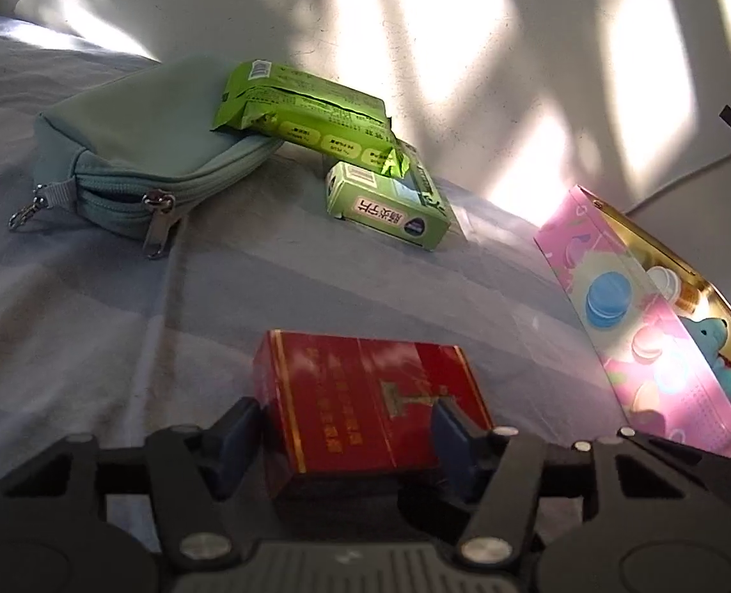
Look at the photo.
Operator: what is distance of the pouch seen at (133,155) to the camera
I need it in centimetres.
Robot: 20
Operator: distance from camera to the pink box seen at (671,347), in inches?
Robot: 11
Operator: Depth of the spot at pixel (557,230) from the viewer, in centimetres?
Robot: 44
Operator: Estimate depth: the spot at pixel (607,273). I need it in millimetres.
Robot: 356
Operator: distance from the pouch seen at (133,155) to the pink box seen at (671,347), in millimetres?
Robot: 340
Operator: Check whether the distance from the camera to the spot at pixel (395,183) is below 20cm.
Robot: no
